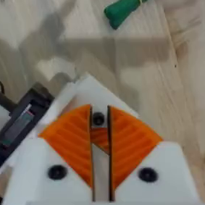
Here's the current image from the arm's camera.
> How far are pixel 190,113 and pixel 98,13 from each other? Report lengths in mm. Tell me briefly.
As the crow flies, pixel 190,113 to pixel 98,13 is 194 mm.
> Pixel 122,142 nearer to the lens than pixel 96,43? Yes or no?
Yes.
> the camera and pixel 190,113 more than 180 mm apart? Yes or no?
Yes.
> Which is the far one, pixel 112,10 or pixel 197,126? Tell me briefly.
Ranking pixel 112,10 and pixel 197,126 by depth, the farther comes out as pixel 197,126.
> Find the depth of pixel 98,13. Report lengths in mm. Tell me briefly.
The z-distance from the camera to pixel 98,13 is 357 mm.
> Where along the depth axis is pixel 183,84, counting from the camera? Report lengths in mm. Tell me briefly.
In this image, the depth of pixel 183,84 is roughly 382 mm.
